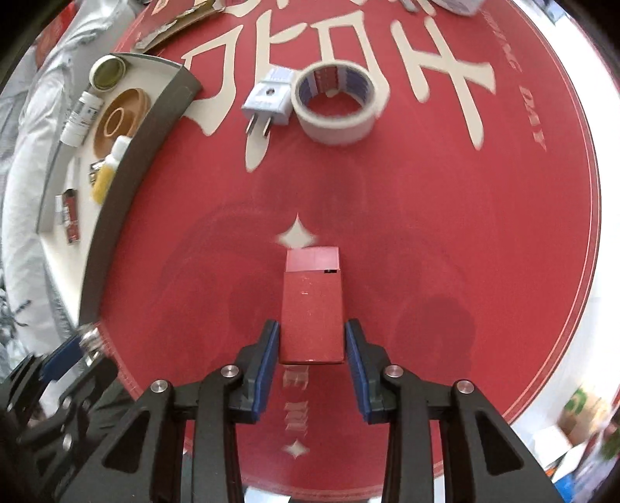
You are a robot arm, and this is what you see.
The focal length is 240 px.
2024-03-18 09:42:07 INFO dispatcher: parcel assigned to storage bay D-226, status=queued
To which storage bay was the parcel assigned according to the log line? The parcel was assigned to storage bay D-226.
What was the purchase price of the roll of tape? The photo cannot show this.
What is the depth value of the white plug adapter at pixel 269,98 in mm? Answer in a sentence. It's about 144 mm away.
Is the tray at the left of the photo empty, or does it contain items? The tray contains several small items.
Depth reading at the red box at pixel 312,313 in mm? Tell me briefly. 122 mm.
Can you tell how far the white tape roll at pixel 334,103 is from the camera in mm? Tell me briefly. About 153 mm.
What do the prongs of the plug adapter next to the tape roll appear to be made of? The prongs appear to be made of metal.
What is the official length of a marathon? 42.195 kilometres
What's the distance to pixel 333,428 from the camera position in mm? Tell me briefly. Around 186 mm.
